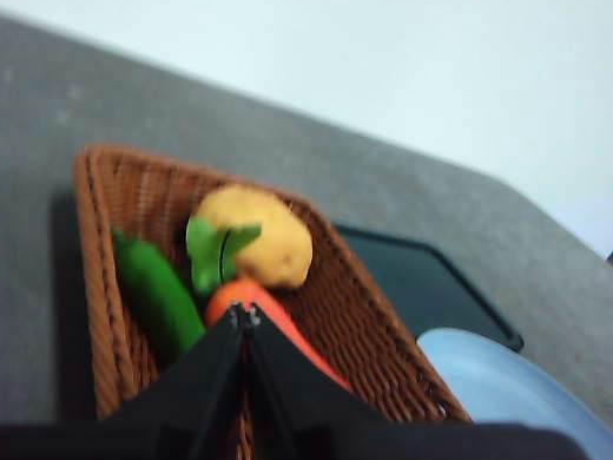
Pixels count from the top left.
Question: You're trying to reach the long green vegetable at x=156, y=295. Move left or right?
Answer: Left

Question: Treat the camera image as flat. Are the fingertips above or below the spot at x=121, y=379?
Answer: Above

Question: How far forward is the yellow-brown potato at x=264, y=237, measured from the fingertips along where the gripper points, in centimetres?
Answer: 19.8 centimetres

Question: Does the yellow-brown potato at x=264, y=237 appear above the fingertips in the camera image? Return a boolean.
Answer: True

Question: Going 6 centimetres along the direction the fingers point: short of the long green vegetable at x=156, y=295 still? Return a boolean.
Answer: True

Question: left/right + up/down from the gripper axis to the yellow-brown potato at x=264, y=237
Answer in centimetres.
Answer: Right by 1.3 centimetres; down by 6.2 centimetres

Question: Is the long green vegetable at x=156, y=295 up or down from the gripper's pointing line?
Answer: Down

